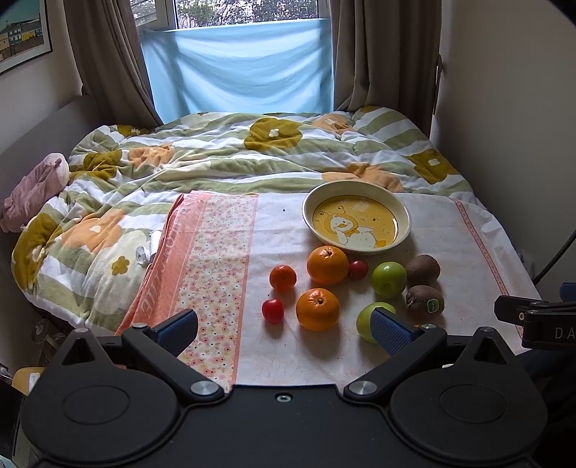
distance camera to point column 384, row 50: 99.5 centimetres
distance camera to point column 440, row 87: 112.1 centimetres
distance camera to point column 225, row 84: 139.7 centimetres
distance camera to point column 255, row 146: 105.9 centimetres
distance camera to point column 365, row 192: 52.3 centimetres
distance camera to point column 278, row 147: 102.6 centimetres
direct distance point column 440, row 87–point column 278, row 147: 104.8 centimetres
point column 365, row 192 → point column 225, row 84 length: 135.6 centimetres
